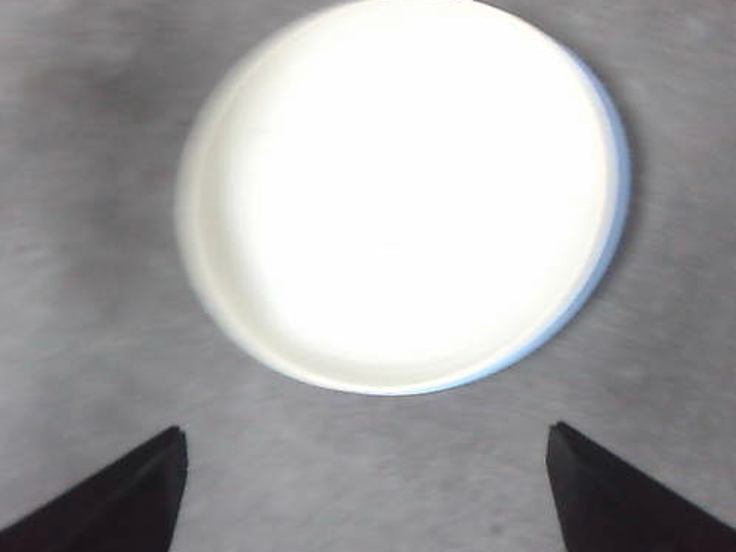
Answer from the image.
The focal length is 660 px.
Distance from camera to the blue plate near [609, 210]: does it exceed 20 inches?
no
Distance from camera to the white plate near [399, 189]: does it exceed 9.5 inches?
yes
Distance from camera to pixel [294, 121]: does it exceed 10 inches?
yes
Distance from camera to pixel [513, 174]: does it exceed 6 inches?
yes
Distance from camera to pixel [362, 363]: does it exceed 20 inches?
no
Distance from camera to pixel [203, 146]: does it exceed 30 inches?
no
